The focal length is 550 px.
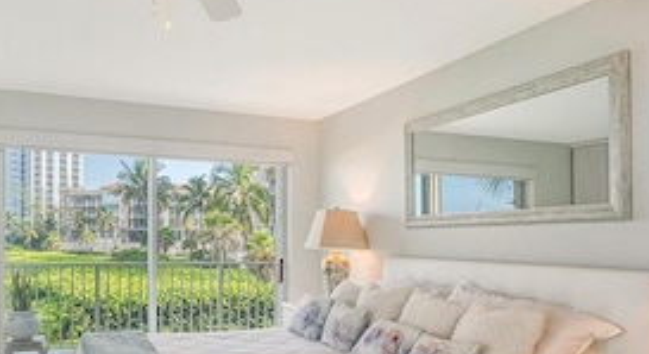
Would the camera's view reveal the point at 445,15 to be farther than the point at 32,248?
No

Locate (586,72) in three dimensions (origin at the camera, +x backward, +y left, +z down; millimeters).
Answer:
(-2856, -1248, -477)

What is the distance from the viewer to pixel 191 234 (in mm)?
5000

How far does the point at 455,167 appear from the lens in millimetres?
3736

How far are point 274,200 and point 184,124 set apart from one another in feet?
3.71

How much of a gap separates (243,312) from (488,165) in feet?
9.49

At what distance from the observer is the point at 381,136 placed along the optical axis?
4514 mm

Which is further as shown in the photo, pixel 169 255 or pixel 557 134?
pixel 169 255

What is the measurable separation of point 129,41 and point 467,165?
87.1 inches

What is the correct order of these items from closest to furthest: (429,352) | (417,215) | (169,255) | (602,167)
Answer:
(429,352) → (602,167) → (417,215) → (169,255)

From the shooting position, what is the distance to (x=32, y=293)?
4.47 metres

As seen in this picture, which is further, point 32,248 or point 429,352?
point 32,248

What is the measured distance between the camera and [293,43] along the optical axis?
11.2ft

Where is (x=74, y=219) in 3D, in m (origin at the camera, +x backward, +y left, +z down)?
(-4.59, 2.17, 0.39)

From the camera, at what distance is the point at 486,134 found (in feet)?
11.5

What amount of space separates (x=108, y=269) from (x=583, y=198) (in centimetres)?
382

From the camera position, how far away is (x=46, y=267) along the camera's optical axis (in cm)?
456

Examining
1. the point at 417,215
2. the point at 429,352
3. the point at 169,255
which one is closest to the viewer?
the point at 429,352

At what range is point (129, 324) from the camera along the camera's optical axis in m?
4.74

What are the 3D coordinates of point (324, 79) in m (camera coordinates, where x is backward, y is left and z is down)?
(-4.14, 0.02, -0.67)

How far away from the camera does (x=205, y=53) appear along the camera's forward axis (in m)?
3.54

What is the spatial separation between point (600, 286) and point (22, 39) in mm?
3372

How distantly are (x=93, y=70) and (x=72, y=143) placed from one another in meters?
0.89
